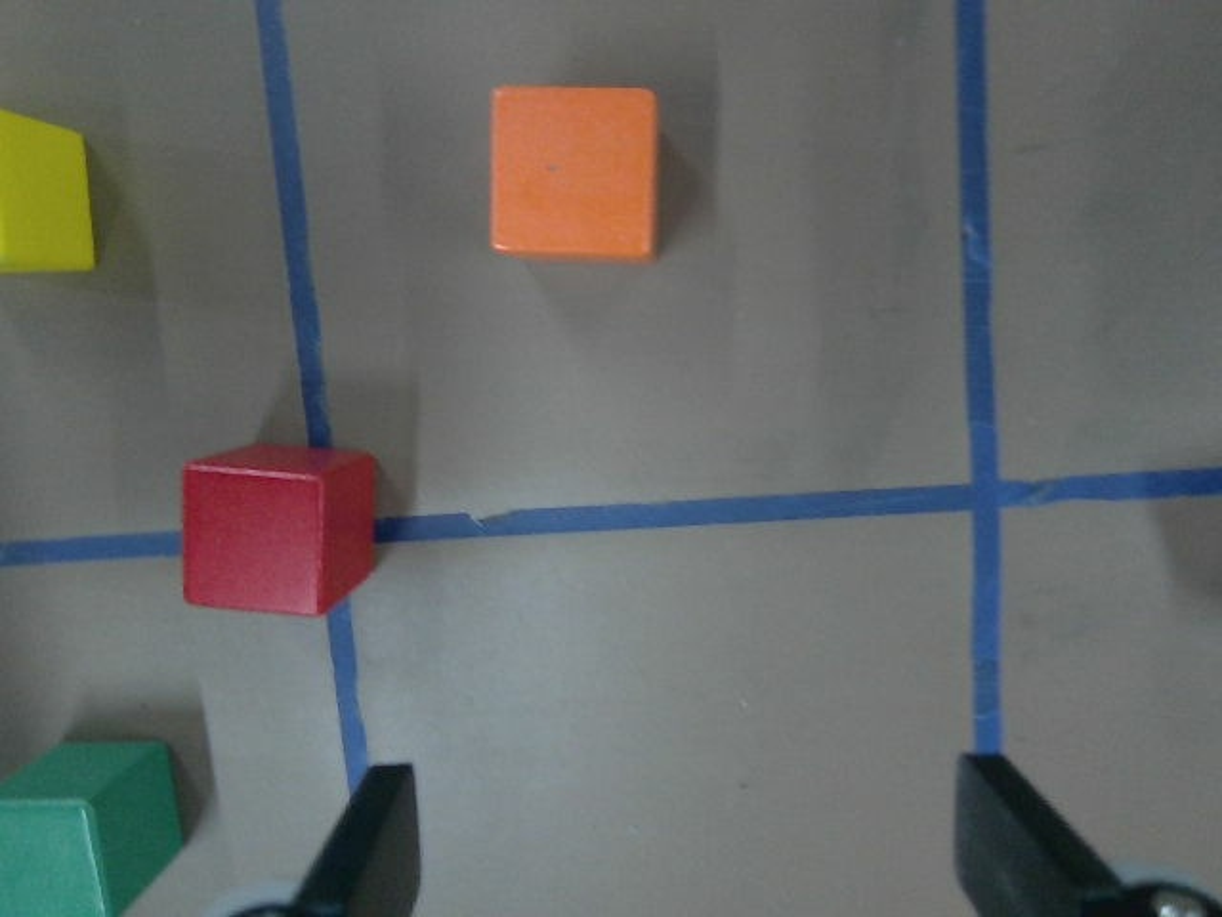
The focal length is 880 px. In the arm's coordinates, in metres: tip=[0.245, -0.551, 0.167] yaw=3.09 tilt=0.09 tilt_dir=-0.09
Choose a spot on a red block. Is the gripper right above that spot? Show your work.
Red block: at (277, 516)
Going straight down, the gripper lands at: (688, 570)
Gap right in the image ≈ -0.134 m
Gap up in the image ≈ 0.030 m
Image right, in the arm's axes = (cos(yaw), sin(yaw)) = (cos(3.09), sin(3.09)) = (-0.999, 0.052)
Image up, in the arm's axes = (-sin(yaw), cos(yaw)) = (-0.052, -0.999)
Move = gap right × image right + gap up × image up = -0.134 × (-0.999, 0.052) + 0.030 × (-0.052, -0.999) = (0.132, -0.037) m
New position = tip + move = (0.245, -0.551) + (0.132, -0.037) = (0.377, -0.588) m
Length of the move = √(0.132² + (-0.037)²) = 0.137 m
Lined up (within 0.02 m)? 0.137 ≥ 0.02, so no
